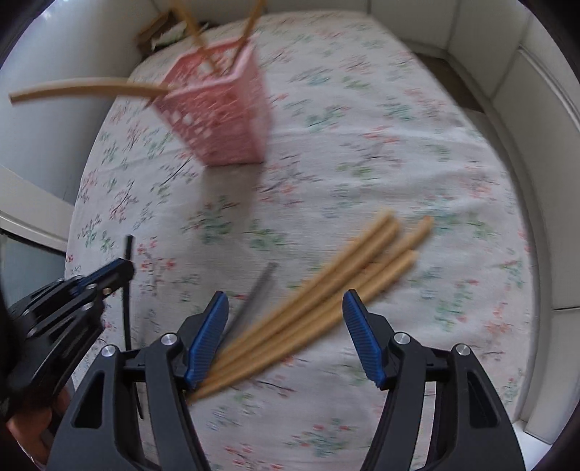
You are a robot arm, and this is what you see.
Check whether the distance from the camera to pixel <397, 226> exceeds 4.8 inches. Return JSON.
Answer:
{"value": true}
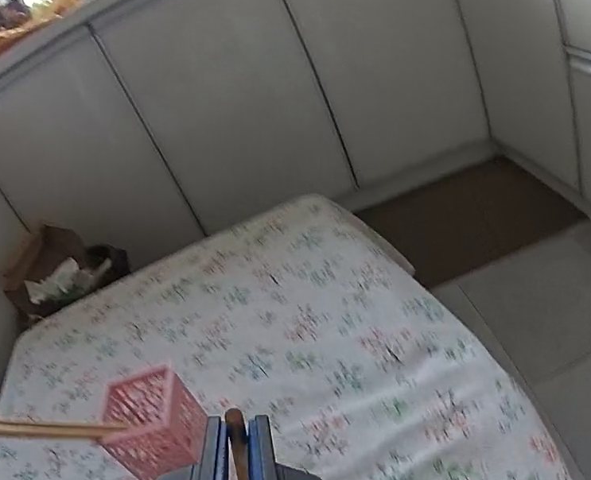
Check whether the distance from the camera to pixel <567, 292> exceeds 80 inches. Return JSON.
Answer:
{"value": false}
